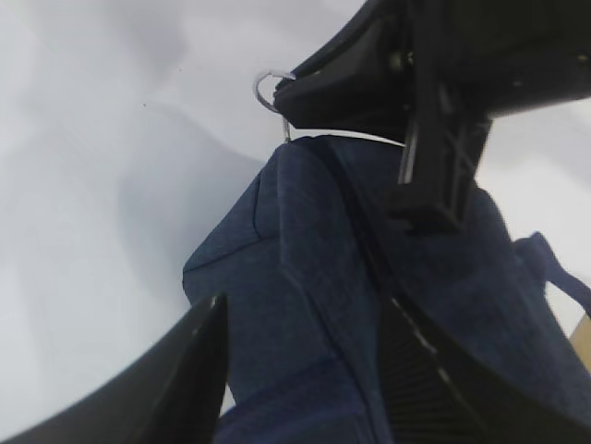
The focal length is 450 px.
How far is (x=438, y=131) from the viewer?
132mm

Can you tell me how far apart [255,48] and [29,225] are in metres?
0.20

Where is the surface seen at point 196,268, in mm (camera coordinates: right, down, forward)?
(-59, 36, 269)

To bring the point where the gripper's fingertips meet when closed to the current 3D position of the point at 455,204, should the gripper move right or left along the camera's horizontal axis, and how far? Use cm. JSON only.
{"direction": "right", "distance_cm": 4.4}

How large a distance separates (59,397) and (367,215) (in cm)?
24.0

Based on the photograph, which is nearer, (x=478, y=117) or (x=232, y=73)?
(x=478, y=117)

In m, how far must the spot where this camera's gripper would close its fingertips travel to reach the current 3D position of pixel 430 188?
0.06

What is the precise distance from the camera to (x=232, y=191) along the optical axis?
0.33 m

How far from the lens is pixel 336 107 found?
0.18 metres

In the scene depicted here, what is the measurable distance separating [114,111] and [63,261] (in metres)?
0.11

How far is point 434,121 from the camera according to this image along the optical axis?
13.3 centimetres

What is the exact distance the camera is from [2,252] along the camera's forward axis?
290mm

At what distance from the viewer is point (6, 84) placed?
303 millimetres

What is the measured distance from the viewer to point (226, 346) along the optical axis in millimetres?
115

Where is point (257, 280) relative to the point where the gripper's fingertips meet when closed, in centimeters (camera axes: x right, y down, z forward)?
(-2.2, 0.1, 10.5)

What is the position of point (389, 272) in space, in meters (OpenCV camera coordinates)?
(0.034, 0.024, 0.166)

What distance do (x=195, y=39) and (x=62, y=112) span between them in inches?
4.21

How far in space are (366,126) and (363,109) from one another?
1.1 cm

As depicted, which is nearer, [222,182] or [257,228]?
[257,228]

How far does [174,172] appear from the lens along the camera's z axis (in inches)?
12.71

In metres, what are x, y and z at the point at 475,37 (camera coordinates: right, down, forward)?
(0.052, -0.049, 0.134)

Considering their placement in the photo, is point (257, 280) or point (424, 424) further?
point (257, 280)

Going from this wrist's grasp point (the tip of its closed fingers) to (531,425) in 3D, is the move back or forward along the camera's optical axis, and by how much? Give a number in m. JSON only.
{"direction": "back", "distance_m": 0.055}

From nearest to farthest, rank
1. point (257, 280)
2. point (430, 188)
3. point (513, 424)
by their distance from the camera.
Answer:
point (513, 424)
point (430, 188)
point (257, 280)

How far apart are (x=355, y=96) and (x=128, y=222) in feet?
0.66

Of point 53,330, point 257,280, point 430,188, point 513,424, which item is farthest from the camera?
point 53,330

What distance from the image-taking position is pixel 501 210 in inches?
15.29
